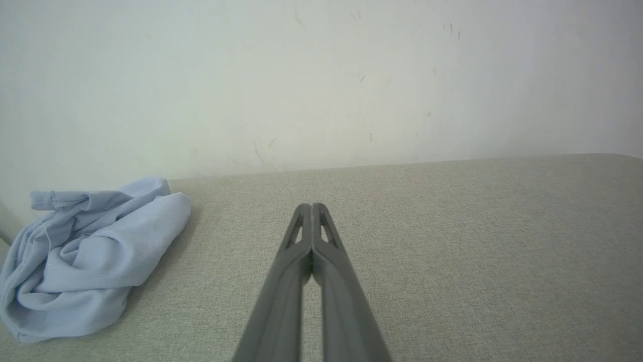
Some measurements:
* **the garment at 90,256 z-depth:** 0.225 m
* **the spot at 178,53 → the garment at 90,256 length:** 0.390 m
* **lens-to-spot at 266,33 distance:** 0.450 m
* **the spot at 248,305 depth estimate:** 0.225 m
